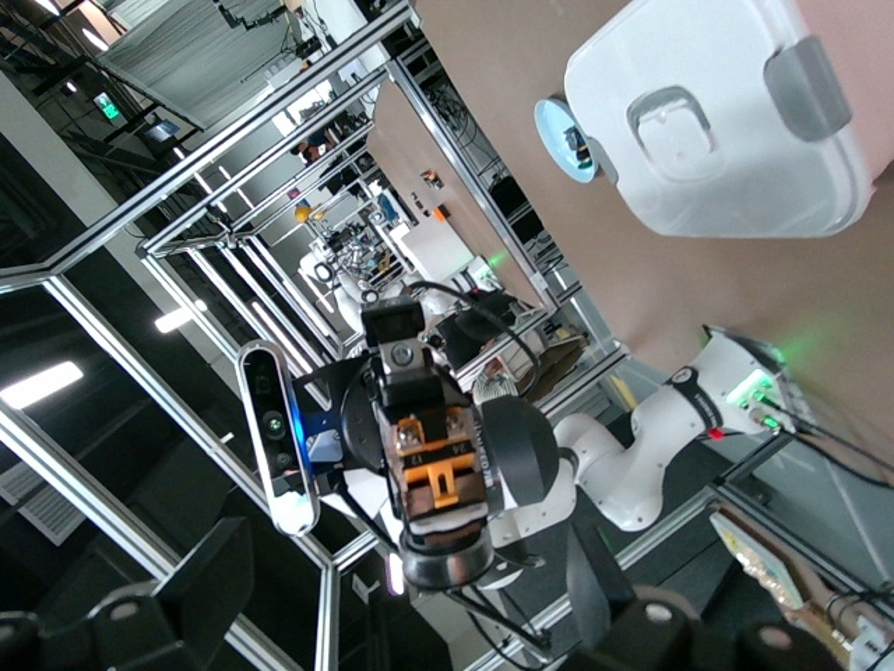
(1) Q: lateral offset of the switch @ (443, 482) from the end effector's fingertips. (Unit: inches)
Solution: 0.3 to the right
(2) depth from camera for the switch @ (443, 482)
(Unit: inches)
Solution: 9.9
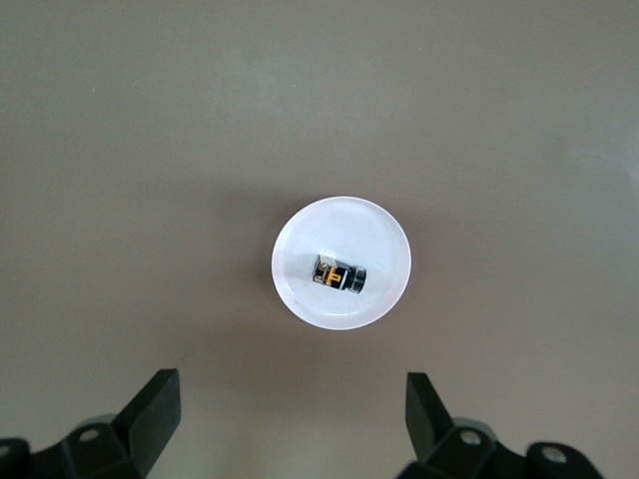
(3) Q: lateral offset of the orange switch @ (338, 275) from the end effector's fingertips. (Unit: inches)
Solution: 1.4 to the right
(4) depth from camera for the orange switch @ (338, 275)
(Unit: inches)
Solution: 19.5
